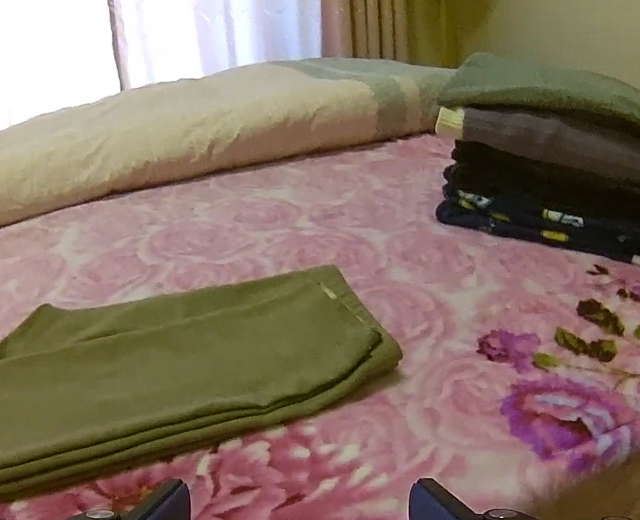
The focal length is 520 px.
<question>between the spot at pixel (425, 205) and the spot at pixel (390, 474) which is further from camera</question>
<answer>spot at pixel (425, 205)</answer>
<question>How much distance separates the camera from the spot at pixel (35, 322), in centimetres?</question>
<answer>45.0</answer>
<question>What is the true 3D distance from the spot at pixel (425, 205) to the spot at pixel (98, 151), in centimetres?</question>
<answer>55.1</answer>
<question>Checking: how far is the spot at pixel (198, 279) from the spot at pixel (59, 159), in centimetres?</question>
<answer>46.1</answer>
